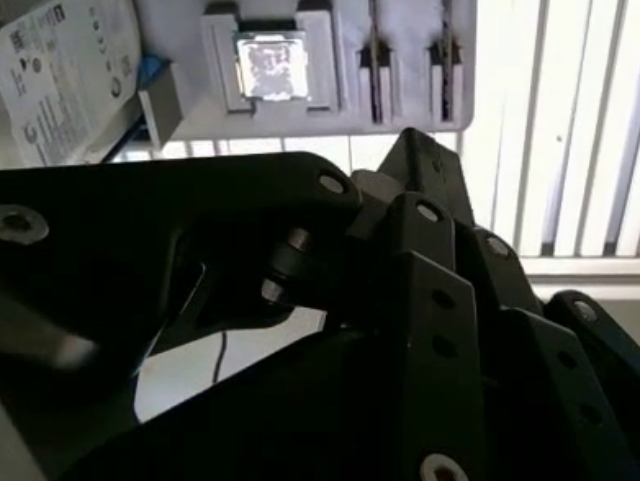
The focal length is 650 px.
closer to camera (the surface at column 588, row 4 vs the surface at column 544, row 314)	The surface at column 544, row 314
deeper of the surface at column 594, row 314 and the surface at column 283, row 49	The surface at column 283, row 49
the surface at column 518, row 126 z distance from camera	350 mm
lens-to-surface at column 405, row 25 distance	315 mm
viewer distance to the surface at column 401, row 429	69 mm
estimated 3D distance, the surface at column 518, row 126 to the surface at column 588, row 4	75 mm
